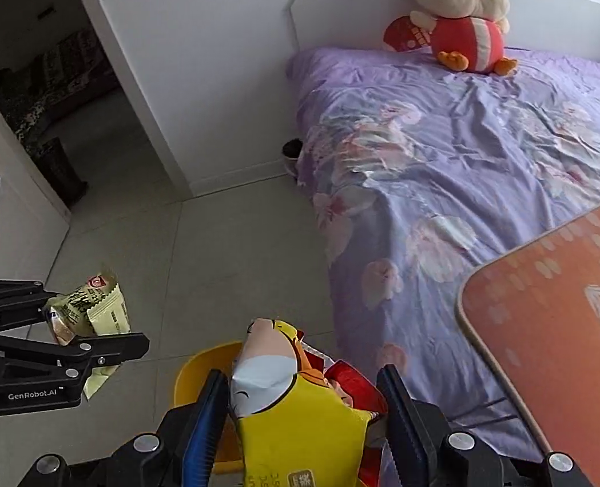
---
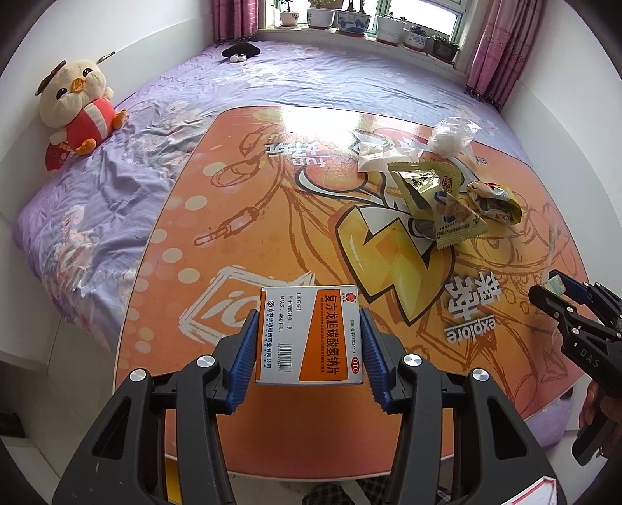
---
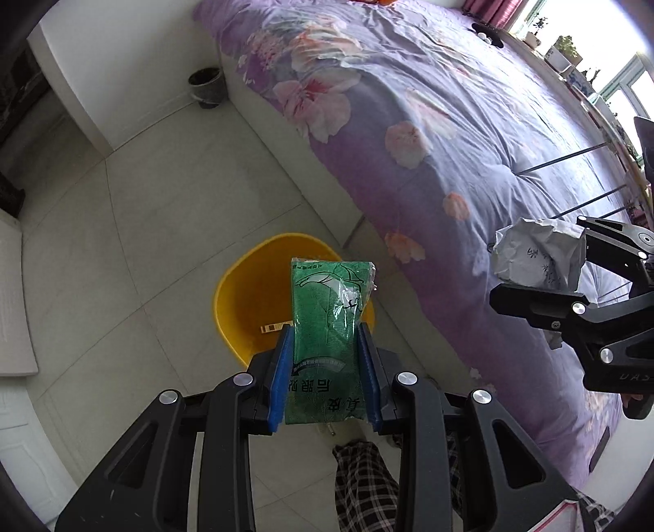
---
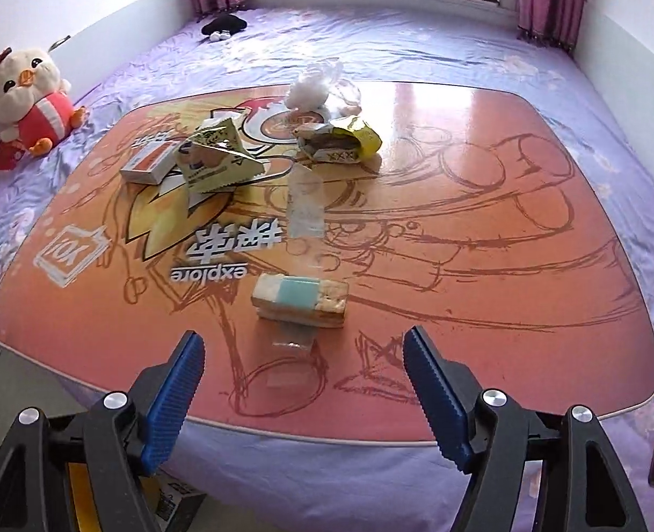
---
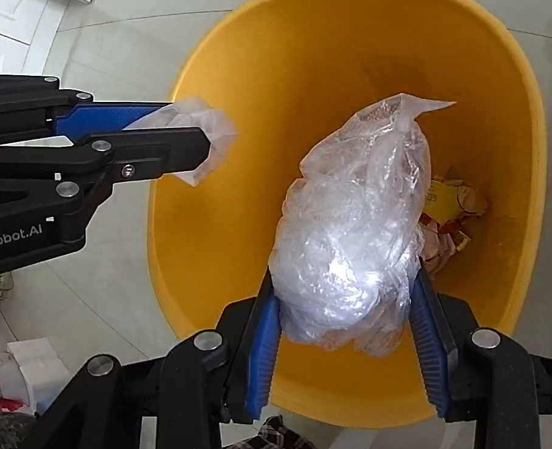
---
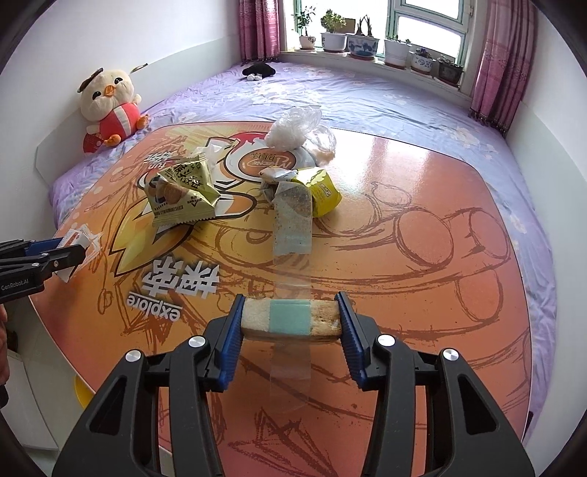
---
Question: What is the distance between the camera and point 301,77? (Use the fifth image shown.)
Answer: It's roughly 26.8 cm from the lens.

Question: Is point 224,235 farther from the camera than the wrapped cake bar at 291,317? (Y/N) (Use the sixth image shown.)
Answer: Y.

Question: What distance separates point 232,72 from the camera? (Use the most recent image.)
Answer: Roughly 132.7 cm.

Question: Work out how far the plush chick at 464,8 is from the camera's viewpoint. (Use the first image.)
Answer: The plush chick at 464,8 sits about 77.9 cm away.

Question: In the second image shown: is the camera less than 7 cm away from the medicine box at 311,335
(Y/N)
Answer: N.

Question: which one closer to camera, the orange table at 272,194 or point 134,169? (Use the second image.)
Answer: The orange table at 272,194 is closer.

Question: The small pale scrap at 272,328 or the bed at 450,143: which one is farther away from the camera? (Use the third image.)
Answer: Looks like the small pale scrap.

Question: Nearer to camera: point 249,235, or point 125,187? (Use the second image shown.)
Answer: It looks like point 249,235 is nearer.

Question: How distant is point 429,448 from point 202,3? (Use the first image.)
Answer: Close to 127.9 cm.

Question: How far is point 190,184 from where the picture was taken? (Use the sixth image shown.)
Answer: Estimated at 17.4 cm.

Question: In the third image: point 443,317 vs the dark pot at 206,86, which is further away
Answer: The dark pot at 206,86 is deeper.

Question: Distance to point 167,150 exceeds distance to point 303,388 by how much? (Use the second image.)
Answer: 47.9 cm farther.

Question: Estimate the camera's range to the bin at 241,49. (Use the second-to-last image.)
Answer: 22.1 cm or so.

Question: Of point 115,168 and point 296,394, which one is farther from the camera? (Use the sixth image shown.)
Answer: My answer is point 115,168.

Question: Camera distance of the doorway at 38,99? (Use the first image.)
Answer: Roughly 340.9 cm from the viewpoint.

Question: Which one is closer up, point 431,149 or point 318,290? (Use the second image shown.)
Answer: It looks like point 318,290 is nearer.

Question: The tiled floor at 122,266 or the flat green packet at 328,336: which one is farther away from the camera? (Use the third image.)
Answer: The tiled floor is further.

